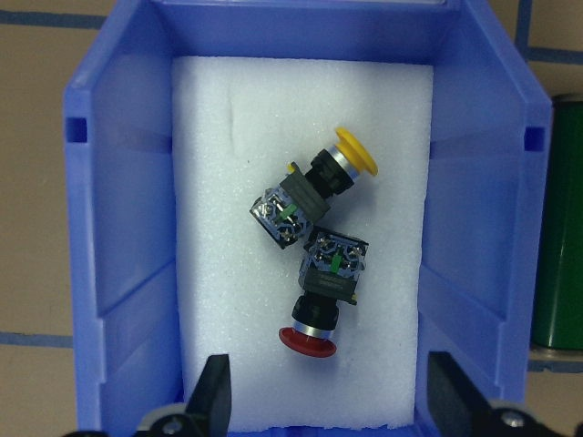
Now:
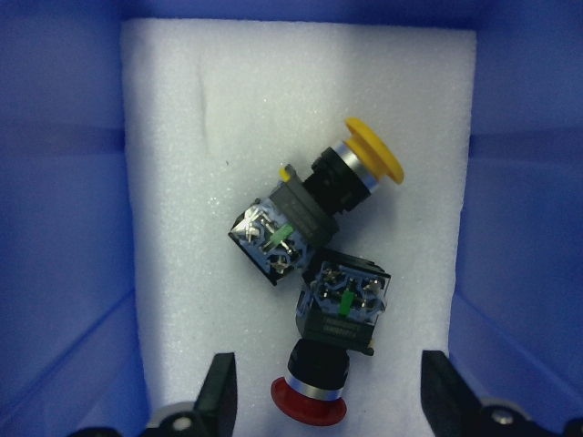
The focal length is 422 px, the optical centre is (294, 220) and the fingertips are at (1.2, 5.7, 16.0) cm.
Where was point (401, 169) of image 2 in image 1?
[375, 165]
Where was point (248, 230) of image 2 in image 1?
[263, 208]
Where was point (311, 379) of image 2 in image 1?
[310, 321]
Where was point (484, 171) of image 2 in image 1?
[440, 169]
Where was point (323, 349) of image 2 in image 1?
[319, 299]
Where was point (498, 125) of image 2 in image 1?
[446, 133]
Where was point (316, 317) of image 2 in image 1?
[313, 273]
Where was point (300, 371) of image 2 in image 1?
[301, 317]
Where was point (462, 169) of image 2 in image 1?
[424, 168]
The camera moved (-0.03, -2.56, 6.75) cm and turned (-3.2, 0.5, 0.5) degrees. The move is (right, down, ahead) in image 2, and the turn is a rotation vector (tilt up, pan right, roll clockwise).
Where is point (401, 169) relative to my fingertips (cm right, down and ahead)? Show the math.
Match in image 1: (375, 165)
Lens distortion: small
With the camera's turn undone = (375, 165) rotated by (3.2, -0.5, -0.5) degrees = (371, 140)
Shift in x = 371 − 401 = -30 px
Pixels from centre = 371 − 294 = 77 px
Depth = (focal length × move right − pixels from centre × move ahead) / shift = (422 × (-0.03) − 77 × 6.75) / (-30) = (-12.66 − 519.75) / (-30) = -532.41 / (-30) = 17.7 cm
Right of the camera = (x − centre x) × depth / focal length = (401 − 294) × 17.7 / 422 = 4.5 cm
Down from the camera = (y − centre y) × depth / focal length = (169 − 220) × 17.7 / 422 = -2.1 cm
Offset = (right, down, depth) − fingertips = (4.5, -2.1, 17.7) − (1.2, 5.7, 16.0) = (3.3, -7.8, 1.7) cm
Between the fingers? no
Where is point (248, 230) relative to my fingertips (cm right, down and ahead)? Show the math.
Match in image 1: (263, 208)
Lens distortion: small
With the camera's turn undone = (263, 208) rotated by (3.2, -0.5, -0.5) degrees = (259, 185)
Shift in y = 185 − 230 = -45 px
Pixels from centre = 185 − 220 = -35 px
Depth = (focal length × move down − pixels from centre × move ahead) / shift = (422 × (-2.56) − (-35) × 6.75) / (-45) = (-1080.32 − (-236.25)) / (-45) = -844.07 / (-45) = 18.8 cm
Right of the camera = (x − centre x) × depth / focal length = (248 − 294) × 18.8 / 422 = -2.0 cm
Down from the camera = (y − centre y) × depth / focal length = (230 − 220) × 18.8 / 422 = 0.4 cm
Offset = (right, down, depth) − fingertips = (-2.0, 0.4, 18.8) − (1.2, 5.7, 16.0) = (-3.2, -5.3, 2.8) cm
Between the fingers? no
